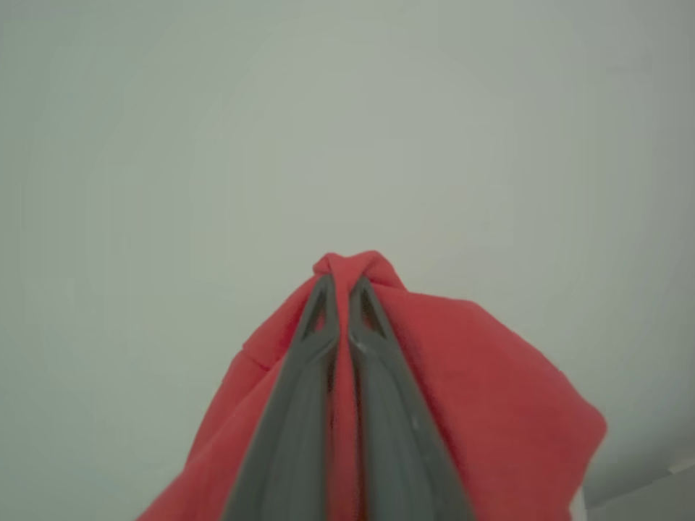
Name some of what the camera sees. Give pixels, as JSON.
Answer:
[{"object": "red garment", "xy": [487, 406]}]

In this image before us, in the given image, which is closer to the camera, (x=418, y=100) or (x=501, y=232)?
(x=418, y=100)

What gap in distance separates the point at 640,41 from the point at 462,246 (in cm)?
34.7

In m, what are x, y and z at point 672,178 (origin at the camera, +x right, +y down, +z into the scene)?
(0.458, -0.116, 0.501)

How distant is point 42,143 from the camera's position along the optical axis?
1.064 ft

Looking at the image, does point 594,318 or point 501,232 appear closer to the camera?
point 501,232

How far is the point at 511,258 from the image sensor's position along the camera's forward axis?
46.8cm

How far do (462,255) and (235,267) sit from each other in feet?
0.912

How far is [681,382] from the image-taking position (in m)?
0.589

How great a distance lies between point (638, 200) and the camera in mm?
499

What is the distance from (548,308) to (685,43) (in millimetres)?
393

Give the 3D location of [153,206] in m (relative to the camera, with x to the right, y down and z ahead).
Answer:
(-0.203, -0.057, 0.355)

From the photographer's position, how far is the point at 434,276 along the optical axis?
1.457 feet

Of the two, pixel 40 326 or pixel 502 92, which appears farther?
pixel 502 92

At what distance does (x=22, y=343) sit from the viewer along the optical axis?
0.333 m

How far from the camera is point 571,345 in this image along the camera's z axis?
51.5 centimetres

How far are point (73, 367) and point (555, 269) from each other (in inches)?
23.85

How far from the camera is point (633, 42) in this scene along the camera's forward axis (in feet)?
1.477
